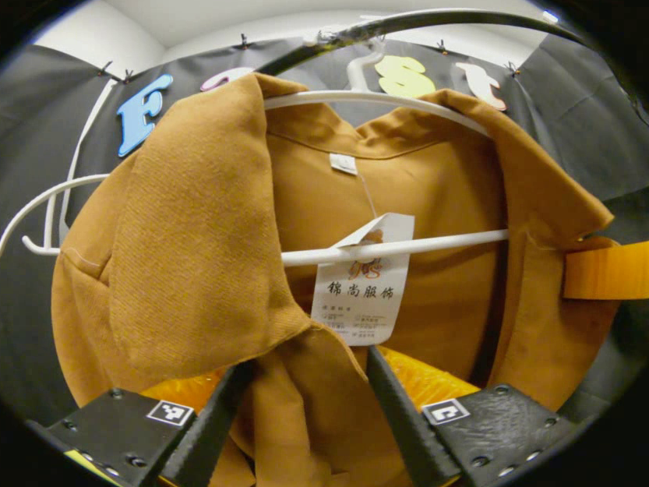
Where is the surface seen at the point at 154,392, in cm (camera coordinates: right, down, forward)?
(-6.6, 6.8, 6.4)

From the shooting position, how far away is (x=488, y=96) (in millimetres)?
539

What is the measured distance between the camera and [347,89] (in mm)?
553

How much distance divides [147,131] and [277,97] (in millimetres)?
705

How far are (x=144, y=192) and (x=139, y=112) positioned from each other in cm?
81.9

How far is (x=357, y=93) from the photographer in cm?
10.9

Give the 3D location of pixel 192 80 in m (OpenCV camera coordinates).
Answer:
(-0.408, -0.591, 0.545)

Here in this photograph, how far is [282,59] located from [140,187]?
6.29 inches

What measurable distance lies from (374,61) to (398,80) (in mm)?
614

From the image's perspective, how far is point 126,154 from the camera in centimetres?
51.5

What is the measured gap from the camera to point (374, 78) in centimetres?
55.2

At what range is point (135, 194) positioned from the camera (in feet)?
0.208

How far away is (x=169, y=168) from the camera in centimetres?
6.6

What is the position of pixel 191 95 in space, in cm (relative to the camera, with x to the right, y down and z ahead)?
(-39.1, -50.8, 54.3)

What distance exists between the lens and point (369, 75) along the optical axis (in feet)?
1.812

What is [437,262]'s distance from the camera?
0.411 ft
